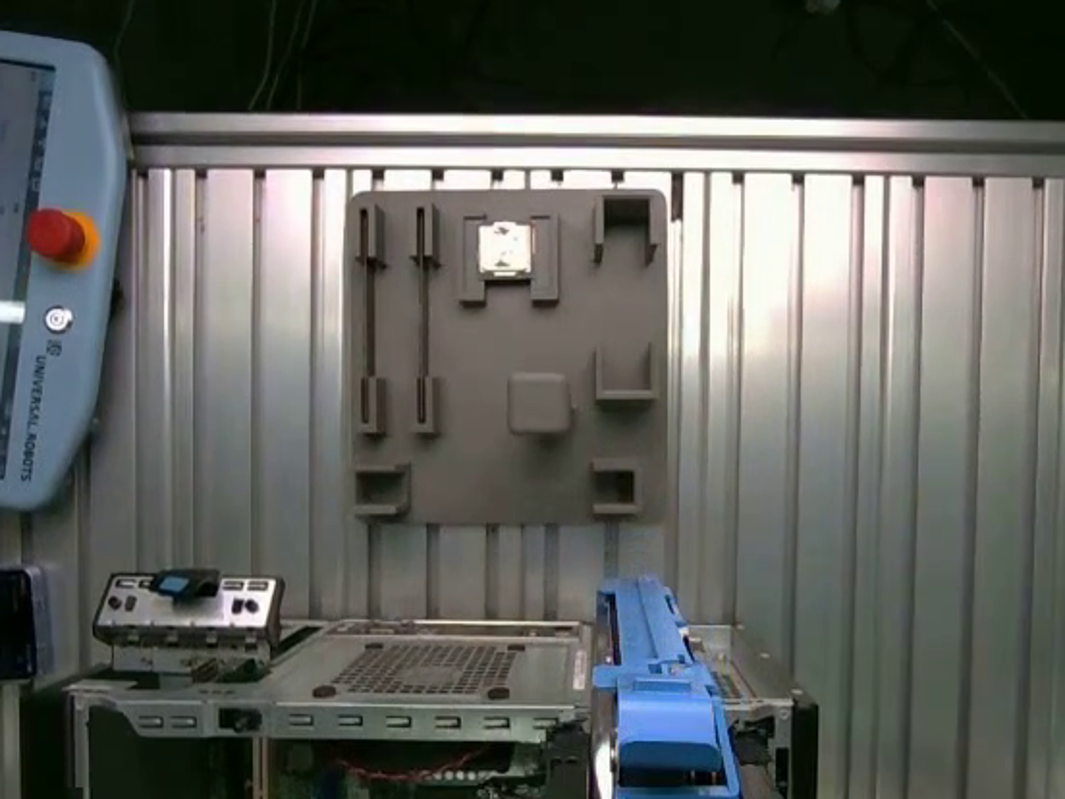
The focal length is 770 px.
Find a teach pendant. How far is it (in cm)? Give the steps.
Location: (37, 290)
Edge pixels: (49, 39), (49, 500)
Size in pixels = 500 − 39 = 461 px
Actual size ≈ 28.8 cm
Distance from the camera = focal length × actual size / size in pixels = 770 × 28.8 / 461 = 48.1 cm
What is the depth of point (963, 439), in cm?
50.6
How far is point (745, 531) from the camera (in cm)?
51.0
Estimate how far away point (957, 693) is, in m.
0.511
